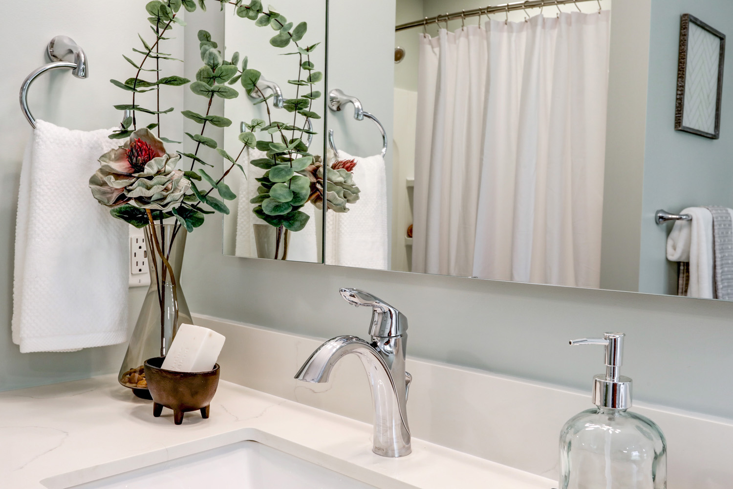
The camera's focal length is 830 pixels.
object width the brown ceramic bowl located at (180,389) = 0.1 m
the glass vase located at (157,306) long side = 0.3 m
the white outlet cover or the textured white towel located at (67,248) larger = The textured white towel
